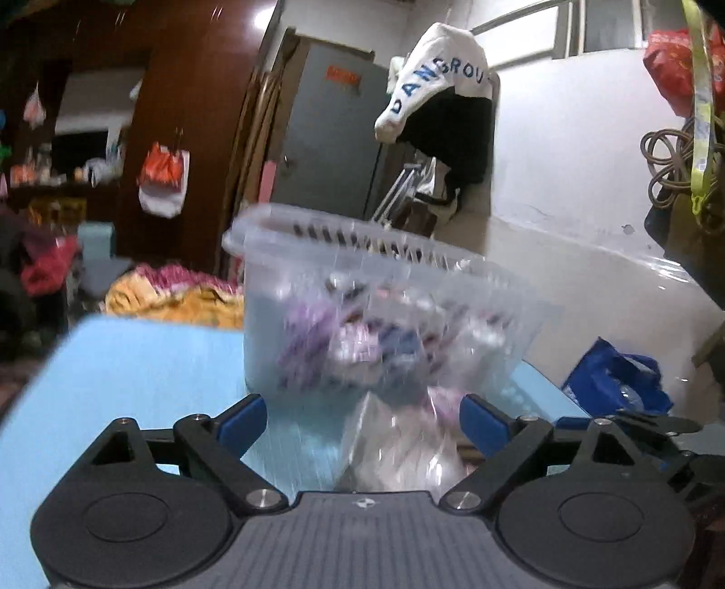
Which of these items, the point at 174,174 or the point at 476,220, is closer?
the point at 476,220

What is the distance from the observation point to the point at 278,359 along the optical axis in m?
0.234

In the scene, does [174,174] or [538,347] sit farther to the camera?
[174,174]

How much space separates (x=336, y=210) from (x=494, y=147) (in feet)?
5.215

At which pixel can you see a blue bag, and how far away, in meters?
(621,376), 0.607 meters

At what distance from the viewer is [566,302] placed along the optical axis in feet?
2.717

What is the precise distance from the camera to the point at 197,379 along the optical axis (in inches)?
9.77

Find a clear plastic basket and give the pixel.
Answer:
(363, 290)

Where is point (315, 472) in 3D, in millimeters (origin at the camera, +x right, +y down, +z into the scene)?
(-30, 96, 200)

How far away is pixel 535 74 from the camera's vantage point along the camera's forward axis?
894 millimetres

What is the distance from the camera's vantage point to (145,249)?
1.930 m

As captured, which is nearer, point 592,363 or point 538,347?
point 592,363

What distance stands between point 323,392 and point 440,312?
10.6cm

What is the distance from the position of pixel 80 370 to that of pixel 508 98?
1.510 meters

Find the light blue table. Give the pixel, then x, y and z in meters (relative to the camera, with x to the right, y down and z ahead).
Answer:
(145, 376), at (-0.174, 0.044, 0.228)

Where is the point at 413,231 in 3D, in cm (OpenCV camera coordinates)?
(25.6, -45.1, 164.7)

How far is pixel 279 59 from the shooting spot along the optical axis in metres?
2.055

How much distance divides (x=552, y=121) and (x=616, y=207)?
42.1 centimetres

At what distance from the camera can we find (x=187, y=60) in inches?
58.73

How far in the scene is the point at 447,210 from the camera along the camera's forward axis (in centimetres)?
134.4

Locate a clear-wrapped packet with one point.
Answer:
(399, 449)
